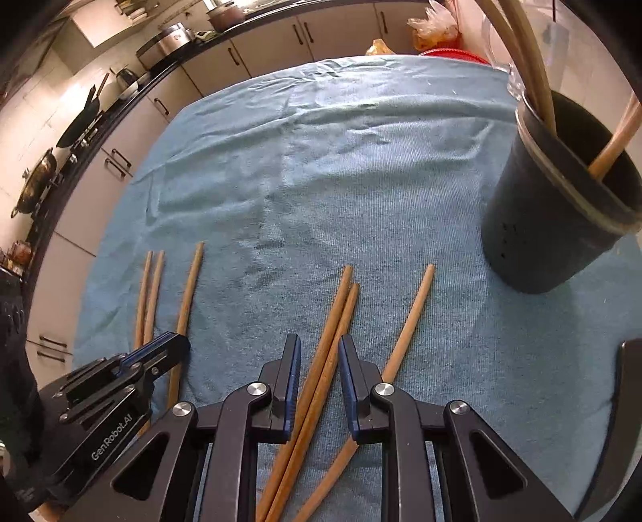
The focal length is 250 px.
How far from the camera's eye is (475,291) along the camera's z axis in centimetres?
12.5

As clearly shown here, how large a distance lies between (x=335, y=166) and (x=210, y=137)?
19.9 cm

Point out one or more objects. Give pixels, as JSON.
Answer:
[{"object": "red bin", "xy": [454, 54]}, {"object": "dark utensil cup", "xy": [562, 225]}]

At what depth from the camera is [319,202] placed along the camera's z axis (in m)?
0.175

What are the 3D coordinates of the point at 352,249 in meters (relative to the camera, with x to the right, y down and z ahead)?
(0.023, -0.018, 0.156)

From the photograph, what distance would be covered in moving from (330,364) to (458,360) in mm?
72

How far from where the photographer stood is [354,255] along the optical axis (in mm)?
154

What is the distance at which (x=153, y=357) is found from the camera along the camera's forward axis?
0.420ft

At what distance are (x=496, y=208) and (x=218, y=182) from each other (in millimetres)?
235

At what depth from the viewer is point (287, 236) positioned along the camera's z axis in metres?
0.172

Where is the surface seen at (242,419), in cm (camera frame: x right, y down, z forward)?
(-2.2, 4.2, 6.2)

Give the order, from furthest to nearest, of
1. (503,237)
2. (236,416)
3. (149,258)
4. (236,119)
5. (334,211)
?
(236,119) > (149,258) > (334,211) > (503,237) > (236,416)

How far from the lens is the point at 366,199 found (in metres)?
0.166

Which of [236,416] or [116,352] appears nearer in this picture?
[236,416]

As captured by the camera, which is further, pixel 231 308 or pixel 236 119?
pixel 236 119

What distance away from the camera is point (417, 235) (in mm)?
148

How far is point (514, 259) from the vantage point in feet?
0.334

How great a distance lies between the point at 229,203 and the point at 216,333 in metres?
0.113
